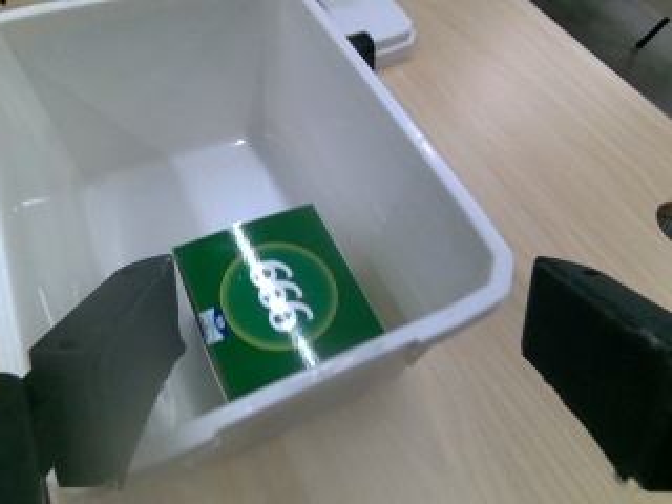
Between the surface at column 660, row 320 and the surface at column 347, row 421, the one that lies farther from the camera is the surface at column 347, row 421.
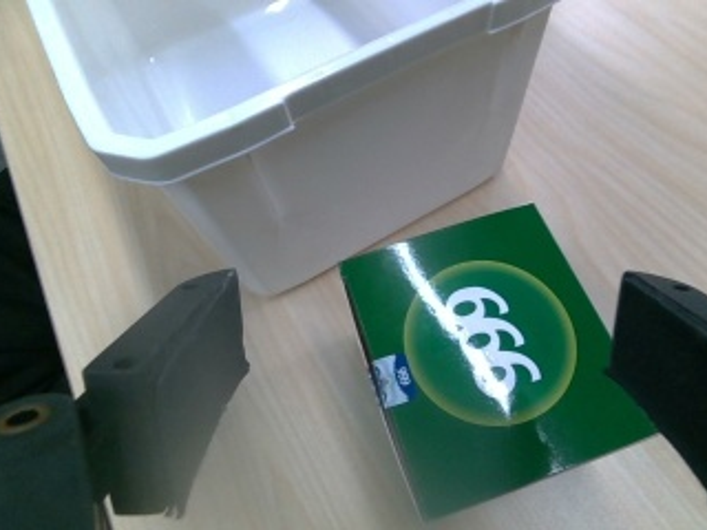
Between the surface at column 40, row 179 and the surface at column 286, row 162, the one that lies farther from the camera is the surface at column 40, row 179.
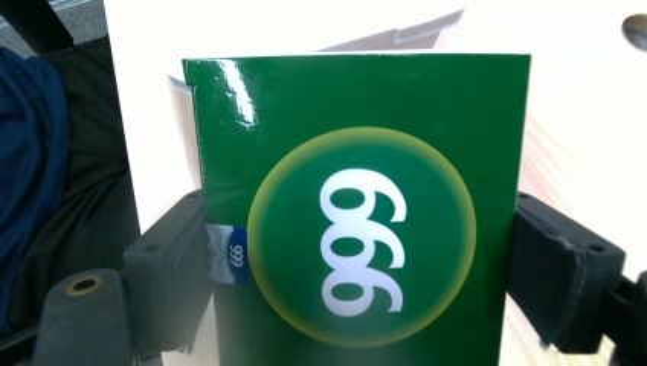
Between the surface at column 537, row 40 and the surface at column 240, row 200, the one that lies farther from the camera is the surface at column 537, row 40.
